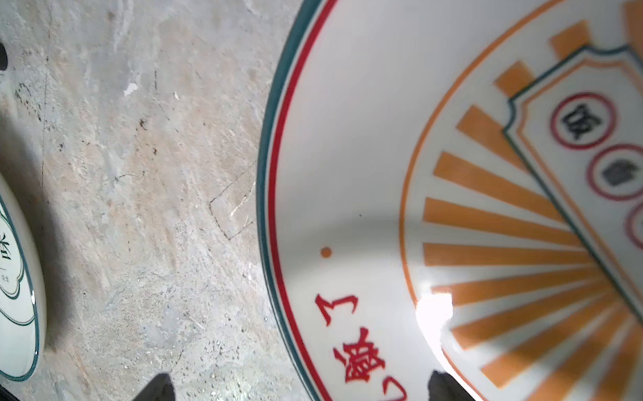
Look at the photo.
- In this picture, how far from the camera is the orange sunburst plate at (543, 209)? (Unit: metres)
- Around 0.100 metres
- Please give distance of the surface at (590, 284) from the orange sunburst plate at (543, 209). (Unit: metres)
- Around 0.022 metres
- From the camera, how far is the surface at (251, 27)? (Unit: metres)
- Around 0.127 metres
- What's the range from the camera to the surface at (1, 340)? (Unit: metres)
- Around 0.287 metres
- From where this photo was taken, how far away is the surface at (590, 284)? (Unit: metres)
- Around 0.099 metres
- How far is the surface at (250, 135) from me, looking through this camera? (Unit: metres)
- Around 0.139 metres
